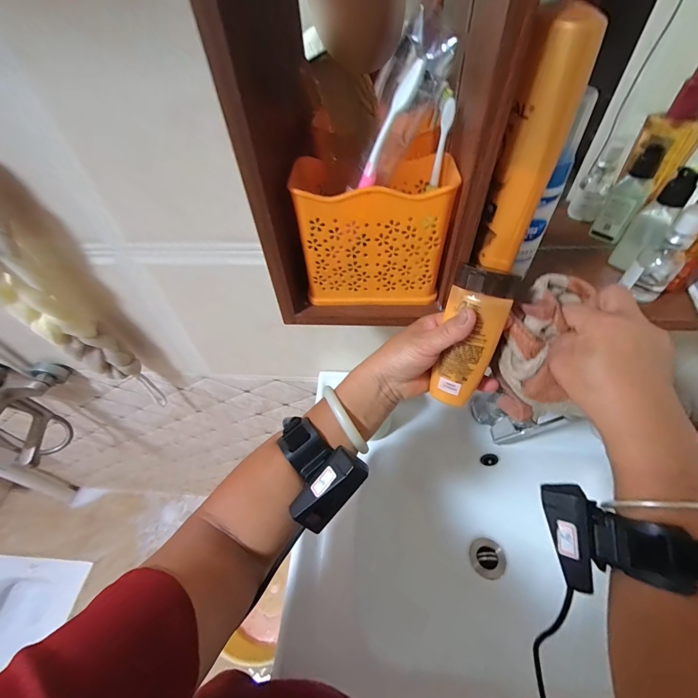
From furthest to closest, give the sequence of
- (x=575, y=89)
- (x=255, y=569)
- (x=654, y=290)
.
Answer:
(x=654, y=290)
(x=255, y=569)
(x=575, y=89)

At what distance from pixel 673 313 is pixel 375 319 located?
0.294 meters

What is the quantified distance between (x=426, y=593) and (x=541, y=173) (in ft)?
2.180

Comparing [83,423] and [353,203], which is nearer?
[353,203]

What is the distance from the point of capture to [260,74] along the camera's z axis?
232mm

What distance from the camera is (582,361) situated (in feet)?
0.825

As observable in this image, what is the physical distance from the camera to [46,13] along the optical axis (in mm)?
277

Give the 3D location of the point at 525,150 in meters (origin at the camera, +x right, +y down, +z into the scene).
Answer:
(0.119, -0.133, 0.226)

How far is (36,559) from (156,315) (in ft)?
5.306

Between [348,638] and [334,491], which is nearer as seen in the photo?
[334,491]

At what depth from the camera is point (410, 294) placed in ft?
1.103

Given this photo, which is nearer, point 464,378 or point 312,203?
point 312,203

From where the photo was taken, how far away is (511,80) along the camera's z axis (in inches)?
7.71

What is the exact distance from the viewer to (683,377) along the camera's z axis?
0.527 m

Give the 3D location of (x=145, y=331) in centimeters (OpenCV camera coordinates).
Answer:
(-37.1, -3.2, 61.4)

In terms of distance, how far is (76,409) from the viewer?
0.905m

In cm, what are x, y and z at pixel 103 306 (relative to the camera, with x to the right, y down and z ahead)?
(-40.3, -6.9, 55.3)

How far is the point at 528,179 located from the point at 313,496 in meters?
0.282

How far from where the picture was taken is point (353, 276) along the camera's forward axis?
1.049 feet

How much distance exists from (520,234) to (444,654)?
2.223 feet

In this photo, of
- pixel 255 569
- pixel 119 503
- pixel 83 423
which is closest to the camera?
pixel 255 569

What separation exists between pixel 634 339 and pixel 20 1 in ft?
1.687

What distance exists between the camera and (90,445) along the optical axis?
114.5 cm
